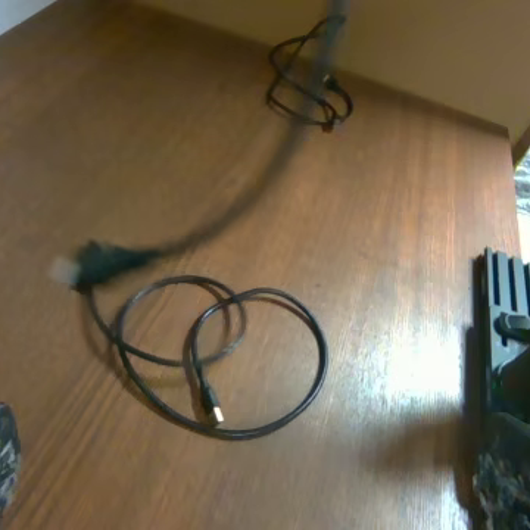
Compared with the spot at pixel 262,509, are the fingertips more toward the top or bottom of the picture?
The fingertips are closer to the top edge than the spot at pixel 262,509.

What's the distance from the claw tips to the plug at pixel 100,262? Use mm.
Around 426 millimetres, I'd say.

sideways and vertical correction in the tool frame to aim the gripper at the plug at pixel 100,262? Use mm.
Move 160 millimetres to the left and 140 millimetres down.

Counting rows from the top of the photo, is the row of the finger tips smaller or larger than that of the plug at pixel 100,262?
The row number is larger for the finger tips.

